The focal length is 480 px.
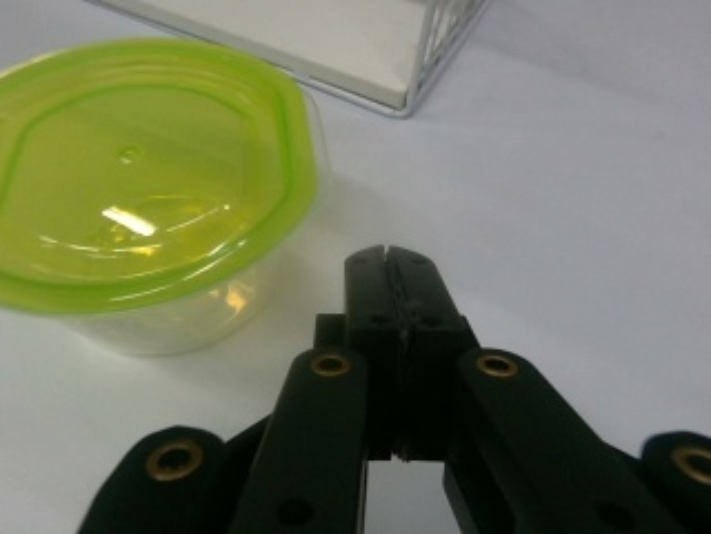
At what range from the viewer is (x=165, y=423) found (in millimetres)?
148

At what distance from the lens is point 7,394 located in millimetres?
148

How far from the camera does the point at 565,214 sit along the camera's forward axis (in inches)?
8.23

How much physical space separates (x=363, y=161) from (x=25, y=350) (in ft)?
0.492

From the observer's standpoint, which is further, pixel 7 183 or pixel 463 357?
pixel 7 183

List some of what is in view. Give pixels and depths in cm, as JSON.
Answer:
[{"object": "yellow-green lid", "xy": [105, 176], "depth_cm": 13.1}]

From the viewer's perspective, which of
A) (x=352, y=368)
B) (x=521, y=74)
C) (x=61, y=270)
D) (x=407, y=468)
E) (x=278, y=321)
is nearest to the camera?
(x=352, y=368)

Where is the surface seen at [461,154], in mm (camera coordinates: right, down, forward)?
(49, -52, 225)

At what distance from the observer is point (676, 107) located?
25.7 cm

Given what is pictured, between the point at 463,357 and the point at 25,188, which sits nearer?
the point at 463,357

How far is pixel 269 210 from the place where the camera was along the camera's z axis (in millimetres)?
124

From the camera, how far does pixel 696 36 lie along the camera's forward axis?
0.296m

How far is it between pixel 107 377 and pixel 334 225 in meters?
0.099

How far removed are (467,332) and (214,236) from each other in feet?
0.227

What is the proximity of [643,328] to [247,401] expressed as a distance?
144mm

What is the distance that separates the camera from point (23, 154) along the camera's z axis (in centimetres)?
13.0

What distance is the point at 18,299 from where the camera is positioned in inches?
4.04

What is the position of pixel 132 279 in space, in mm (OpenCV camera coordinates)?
(-52, 3, 110)
